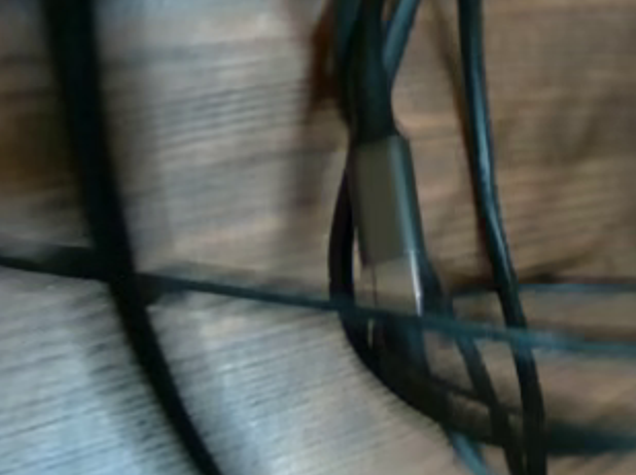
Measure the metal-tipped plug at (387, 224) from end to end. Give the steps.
True span ~ 3.6 cm
Opposite edges: (375, 140), (400, 305)
Span in the image = sqrt((400 - 375)**2 + (305 - 140)**2) = 167 px
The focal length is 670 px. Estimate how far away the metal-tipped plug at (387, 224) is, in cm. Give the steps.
Distance = focal length * true span / span in the image = 670 * 3.6 / 167 = 14.4 cm
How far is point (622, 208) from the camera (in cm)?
18.6
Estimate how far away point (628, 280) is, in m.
0.197
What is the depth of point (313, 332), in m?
0.155
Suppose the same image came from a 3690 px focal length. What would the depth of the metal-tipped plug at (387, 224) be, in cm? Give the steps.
Distance = focal length * true span / span in the image = 3690 * 3.6 / 167 = 79.5 cm
